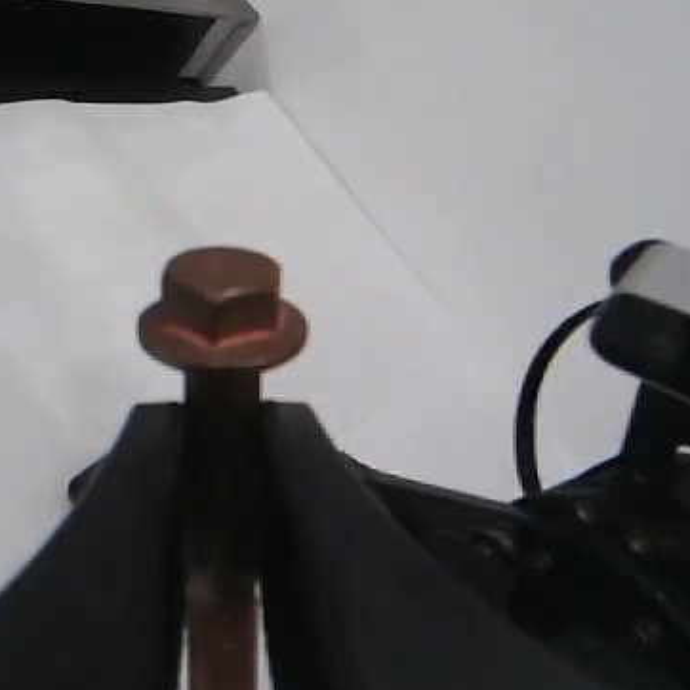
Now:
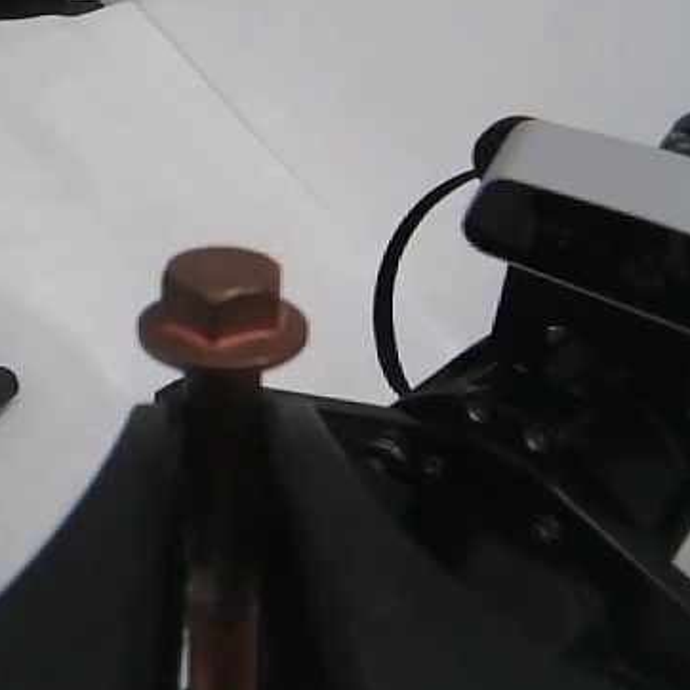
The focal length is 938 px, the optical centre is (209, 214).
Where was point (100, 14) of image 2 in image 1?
[234, 101]
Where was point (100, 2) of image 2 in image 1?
[234, 90]
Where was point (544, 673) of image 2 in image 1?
on the gripper
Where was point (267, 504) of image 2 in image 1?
on the gripper
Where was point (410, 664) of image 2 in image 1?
on the gripper
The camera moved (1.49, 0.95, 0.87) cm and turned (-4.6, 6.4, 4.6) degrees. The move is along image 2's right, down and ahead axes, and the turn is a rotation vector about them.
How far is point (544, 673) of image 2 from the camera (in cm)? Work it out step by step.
Match in image 1: it moves with the camera, so can't triangulate
Depth ≈ 6.3 cm
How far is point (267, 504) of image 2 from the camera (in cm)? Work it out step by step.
Match in image 1: it moves with the camera, so can't triangulate
Depth ≈ 9.9 cm
